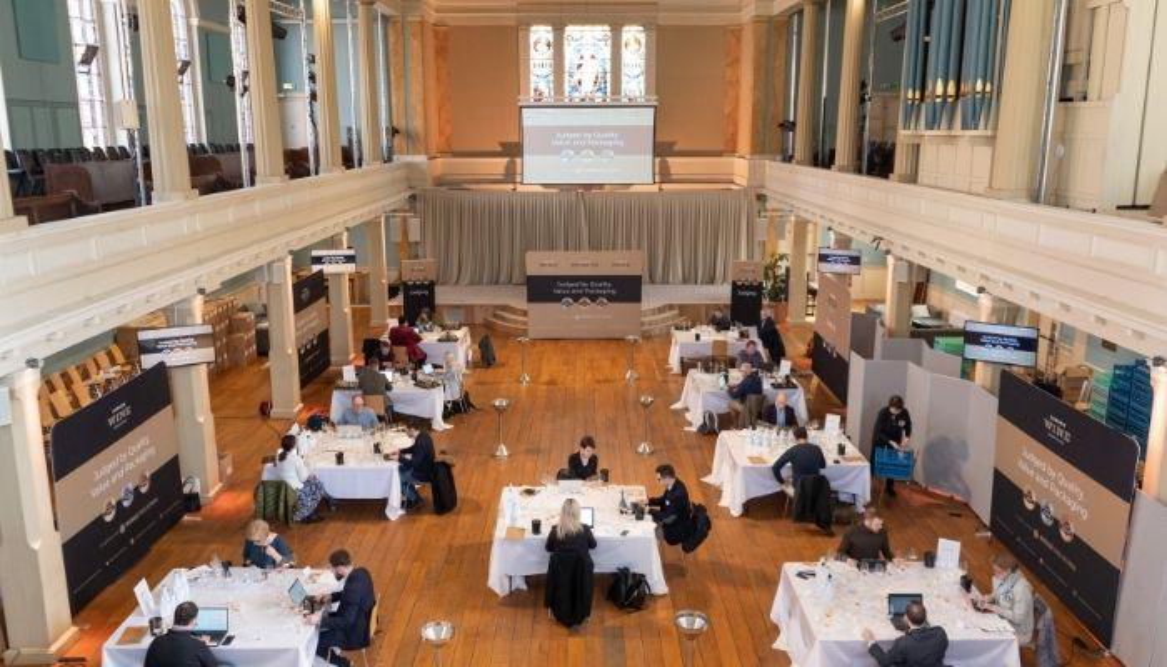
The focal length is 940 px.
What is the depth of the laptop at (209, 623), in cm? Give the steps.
Edge pixels: (212, 606), (212, 645)
True span ~ 31.7 cm
Span in the image = 645 - 606 = 39 px
Depth = focal length * true span / span in the image = 940 * 31.7 / 39 = 764.1 cm
